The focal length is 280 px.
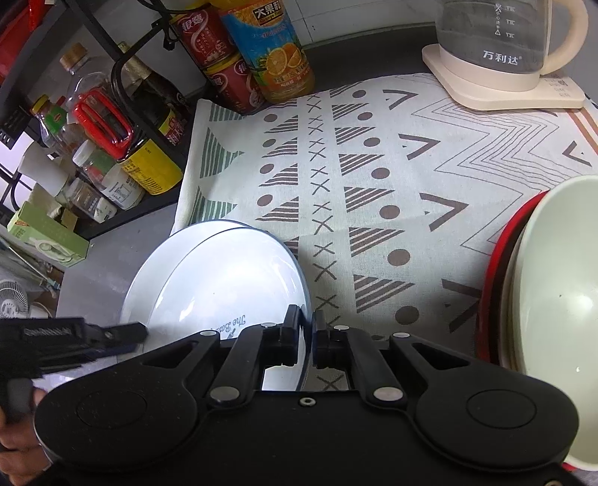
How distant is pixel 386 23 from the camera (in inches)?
12.01

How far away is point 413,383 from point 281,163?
27.0cm

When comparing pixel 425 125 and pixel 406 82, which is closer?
pixel 425 125

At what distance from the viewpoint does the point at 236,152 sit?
334mm

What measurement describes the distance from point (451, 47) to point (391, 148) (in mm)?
152

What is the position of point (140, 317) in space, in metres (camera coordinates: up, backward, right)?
(-0.059, -0.195, -0.138)

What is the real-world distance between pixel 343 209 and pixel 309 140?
4.25 inches

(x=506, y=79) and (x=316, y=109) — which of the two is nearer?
(x=506, y=79)

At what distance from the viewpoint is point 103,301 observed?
319 mm

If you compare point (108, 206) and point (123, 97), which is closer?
point (123, 97)

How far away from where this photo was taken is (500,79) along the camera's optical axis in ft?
0.67

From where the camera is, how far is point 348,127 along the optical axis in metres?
0.29

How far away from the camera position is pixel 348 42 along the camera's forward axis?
325 mm

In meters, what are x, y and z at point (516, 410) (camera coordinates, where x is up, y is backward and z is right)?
(-0.036, -0.040, 0.046)

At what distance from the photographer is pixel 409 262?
0.667 ft

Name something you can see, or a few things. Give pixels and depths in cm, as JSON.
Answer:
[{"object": "small plate", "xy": [232, 283], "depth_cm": 19.7}]

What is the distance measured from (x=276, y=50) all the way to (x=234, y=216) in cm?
21.1

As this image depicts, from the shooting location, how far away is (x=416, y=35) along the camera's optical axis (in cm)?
30.0
